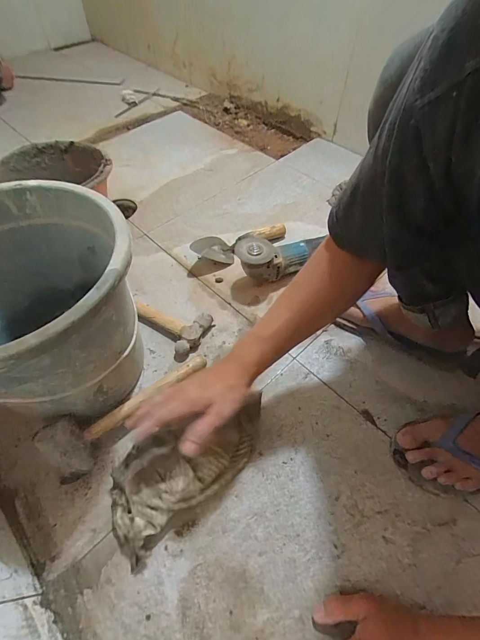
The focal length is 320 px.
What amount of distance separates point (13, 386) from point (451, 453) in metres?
0.612

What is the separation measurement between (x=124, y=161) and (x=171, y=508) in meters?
1.051

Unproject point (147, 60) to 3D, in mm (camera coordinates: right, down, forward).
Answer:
(-427, -1201, 1500)

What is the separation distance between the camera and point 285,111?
1135 mm

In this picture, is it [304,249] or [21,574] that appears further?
[304,249]

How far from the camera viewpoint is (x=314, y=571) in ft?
1.434

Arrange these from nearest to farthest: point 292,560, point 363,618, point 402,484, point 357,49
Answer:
point 363,618
point 292,560
point 402,484
point 357,49

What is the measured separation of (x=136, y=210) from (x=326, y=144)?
67.1 centimetres

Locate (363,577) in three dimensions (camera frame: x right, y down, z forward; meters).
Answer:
(0.164, 0.343, 0.432)

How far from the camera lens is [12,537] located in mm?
442

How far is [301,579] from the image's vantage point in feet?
1.420

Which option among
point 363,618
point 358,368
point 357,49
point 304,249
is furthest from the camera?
point 357,49

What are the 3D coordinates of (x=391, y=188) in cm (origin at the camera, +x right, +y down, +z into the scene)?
(12.8, -11.1, 27.3)

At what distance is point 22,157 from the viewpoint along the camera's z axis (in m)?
0.789

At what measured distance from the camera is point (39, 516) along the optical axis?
0.475 metres

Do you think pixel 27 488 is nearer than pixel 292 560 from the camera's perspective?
No

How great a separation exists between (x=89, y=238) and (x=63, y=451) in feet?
1.060

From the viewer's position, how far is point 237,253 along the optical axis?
0.669m

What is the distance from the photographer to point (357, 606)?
39.4 centimetres

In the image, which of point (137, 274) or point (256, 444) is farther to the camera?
point (137, 274)

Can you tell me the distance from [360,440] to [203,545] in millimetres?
288

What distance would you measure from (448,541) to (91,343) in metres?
0.557

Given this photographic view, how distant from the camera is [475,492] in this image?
1.558ft
